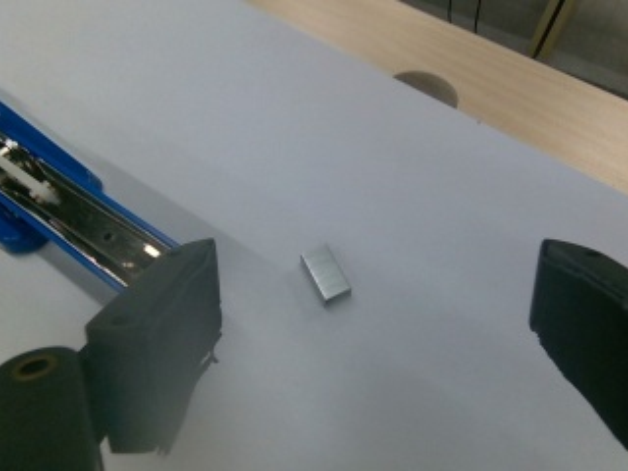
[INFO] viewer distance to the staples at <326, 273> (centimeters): 18.0
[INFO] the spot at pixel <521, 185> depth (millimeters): 209
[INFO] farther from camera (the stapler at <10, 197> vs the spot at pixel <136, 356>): stapler at <10, 197>
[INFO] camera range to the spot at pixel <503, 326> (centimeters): 17.2
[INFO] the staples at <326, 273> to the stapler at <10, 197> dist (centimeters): 12.8
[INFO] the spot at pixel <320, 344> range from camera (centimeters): 17.2
